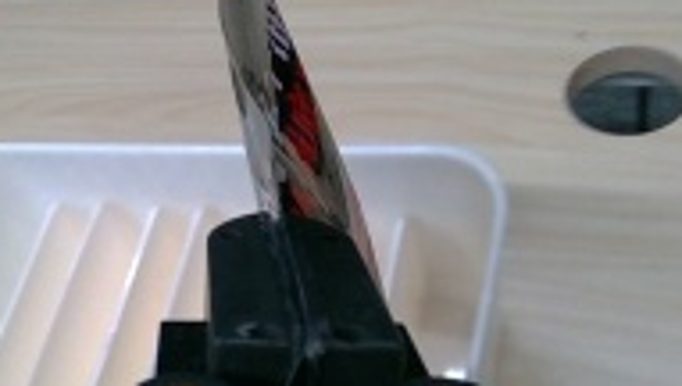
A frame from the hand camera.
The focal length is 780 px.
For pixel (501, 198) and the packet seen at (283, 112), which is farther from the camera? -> pixel (501, 198)
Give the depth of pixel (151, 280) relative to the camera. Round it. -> ~30 cm
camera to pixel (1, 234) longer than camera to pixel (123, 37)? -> no
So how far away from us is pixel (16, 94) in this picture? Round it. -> ~48 cm
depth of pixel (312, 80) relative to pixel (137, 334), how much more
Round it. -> ~13 cm
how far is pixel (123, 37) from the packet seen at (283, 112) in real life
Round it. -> ~40 cm
